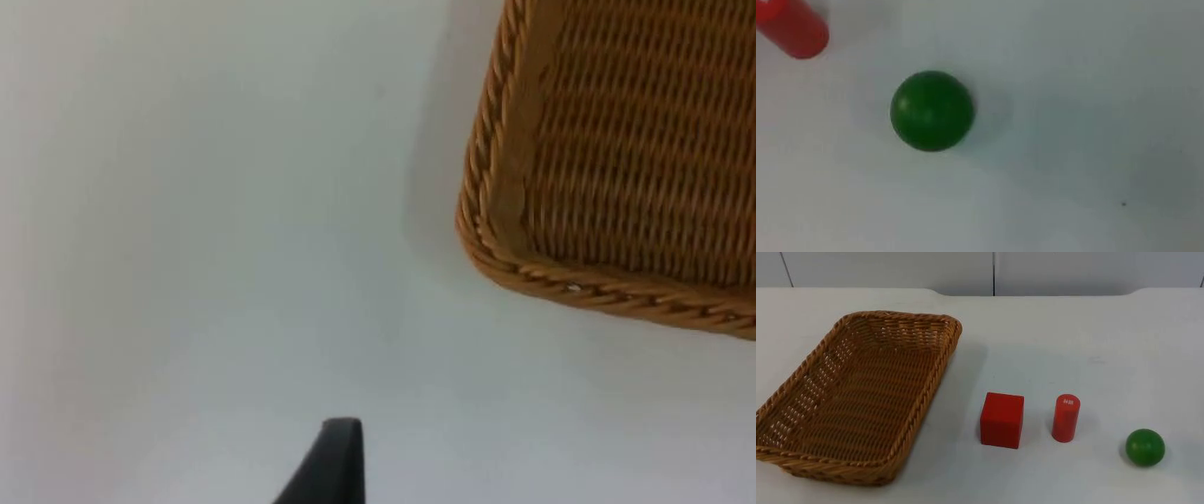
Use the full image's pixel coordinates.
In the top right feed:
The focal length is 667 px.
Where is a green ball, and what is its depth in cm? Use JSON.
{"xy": [931, 111], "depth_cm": 35.0}
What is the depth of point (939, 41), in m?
0.398
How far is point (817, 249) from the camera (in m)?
0.371
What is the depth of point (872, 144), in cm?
38.4
